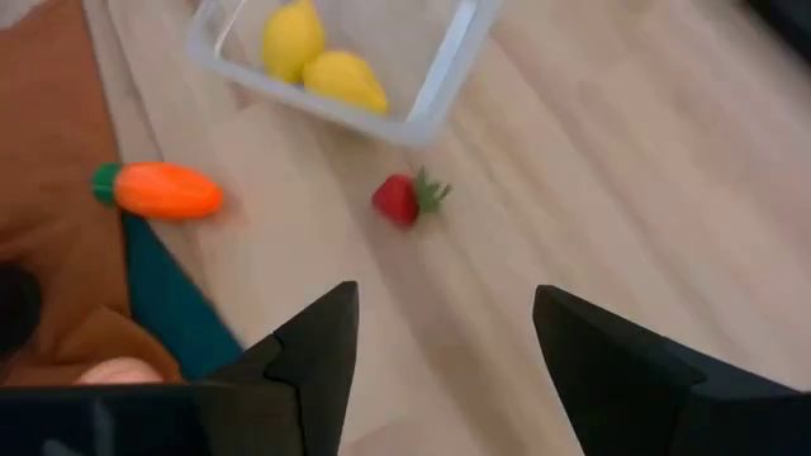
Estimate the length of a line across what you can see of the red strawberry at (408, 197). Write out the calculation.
Actual size ≈ 3.5 cm
Edge pixels: (392, 221), (425, 173)
Size in pixels = sqrt((425 - 392)^2 + (221 - 173)^2) = 58 px
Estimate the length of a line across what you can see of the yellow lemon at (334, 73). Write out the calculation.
Actual size ≈ 4.9 cm
Edge pixels: (307, 64), (381, 89)
Size in pixels = sqrt((381 - 307)^2 + (89 - 64)^2) = 78 px
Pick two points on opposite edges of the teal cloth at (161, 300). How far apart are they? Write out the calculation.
Actual size ≈ 4.5 cm
Edge pixels: (137, 320), (188, 280)
Size in pixels = sqrt((188 - 137)^2 + (320 - 280)^2) = 65 px
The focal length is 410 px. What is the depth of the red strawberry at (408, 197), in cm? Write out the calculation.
Depth = focal length * actual size / size in pixels = 410 * 3.5 / 58 = 24.7 cm
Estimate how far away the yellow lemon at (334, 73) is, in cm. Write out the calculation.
Depth = focal length * actual size / size in pixels = 410 * 4.9 / 78 = 25.8 cm
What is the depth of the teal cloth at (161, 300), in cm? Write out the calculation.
Depth = focal length * actual size / size in pixels = 410 * 4.5 / 65 = 28.4 cm
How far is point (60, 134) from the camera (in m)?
0.34
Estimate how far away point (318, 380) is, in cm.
6.9
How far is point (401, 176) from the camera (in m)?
0.24
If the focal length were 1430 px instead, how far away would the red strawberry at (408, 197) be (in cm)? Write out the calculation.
Depth = focal length * actual size / size in pixels = 1430 * 3.5 / 58 = 86.3 cm
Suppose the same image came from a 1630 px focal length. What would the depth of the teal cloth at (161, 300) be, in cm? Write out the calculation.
Depth = focal length * actual size / size in pixels = 1630 * 4.5 / 65 = 112.8 cm
